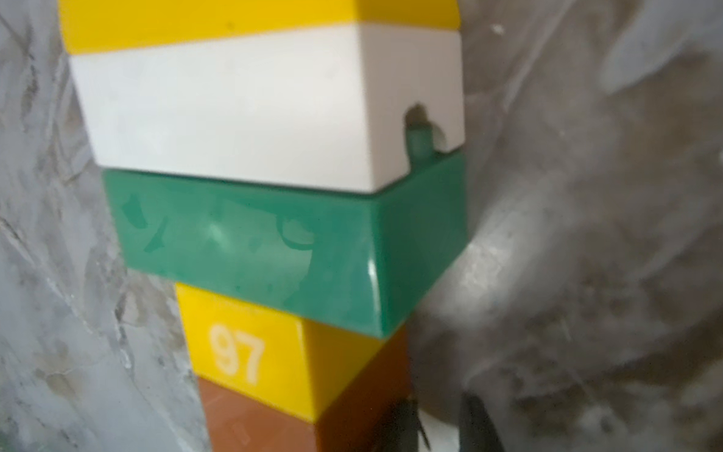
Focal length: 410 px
At what distance from the camera does the spot at [127, 231] appear? A rough figure will do.
Answer: approximately 9 centimeters
Tell me how far into the scene the spot at [569, 40] sits, measured from the camera. A rough figure will do.
Answer: approximately 6 centimeters
For this image, determine the depth of the spot at [442, 293]. A rough figure will do.
Answer: approximately 9 centimeters
Camera-to-spot at [616, 254] range? A rough figure will do.
Answer: approximately 7 centimeters
At what distance from the camera does the spot at [633, 22] appear? A rough figure will do.
Answer: approximately 5 centimeters
Between the spot at [127, 231] and the spot at [569, 40], what's the distance? A rough figure will do.
Answer: approximately 9 centimeters
camera to the spot at [209, 277] distance pls
A rough figure will do.
Answer: approximately 8 centimeters
Work out how far the spot at [457, 83] is from the camera's viewpoint. A rough figure will do.
Answer: approximately 7 centimeters
